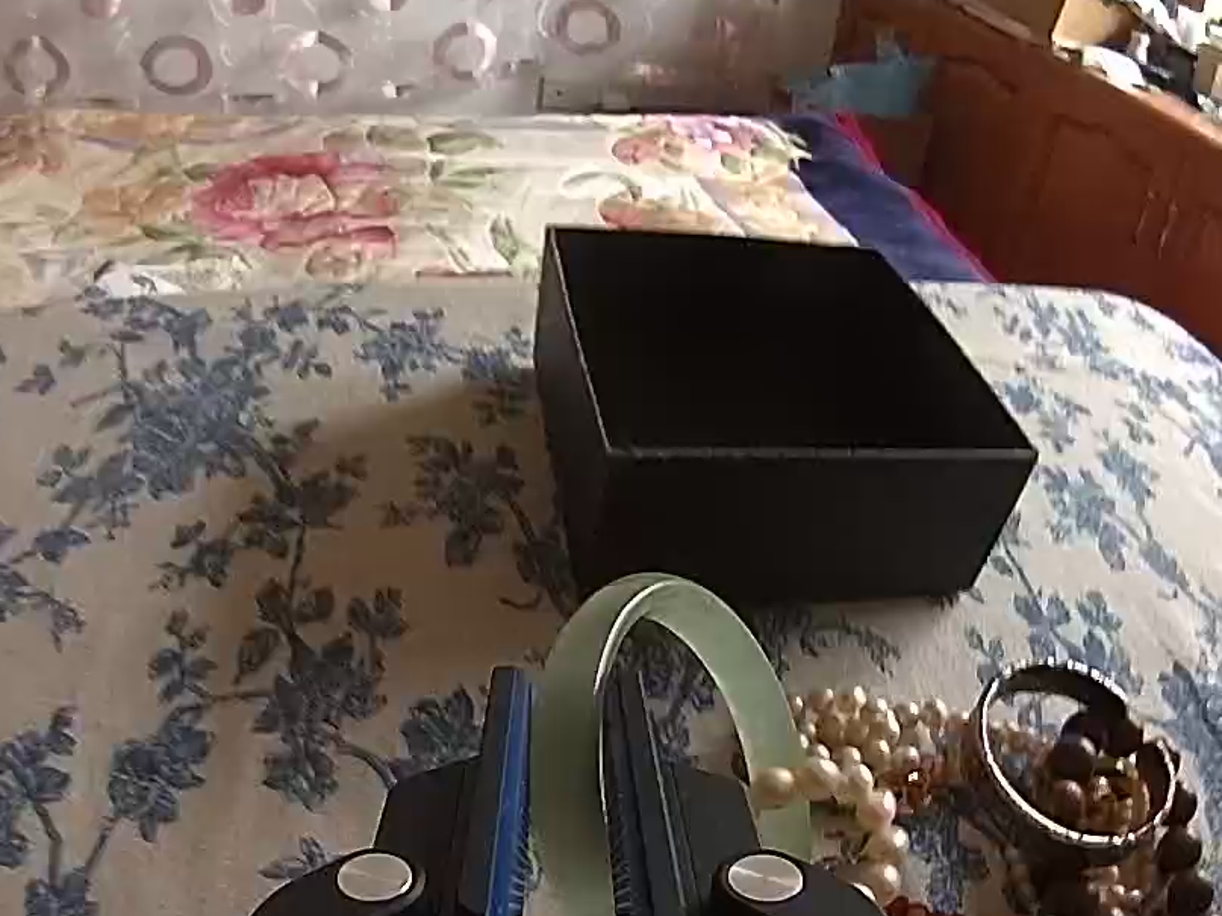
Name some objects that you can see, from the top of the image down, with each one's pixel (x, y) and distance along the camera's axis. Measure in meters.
1. black box: [745, 420]; 0.342 m
2. silver bangle: [1157, 763]; 0.199 m

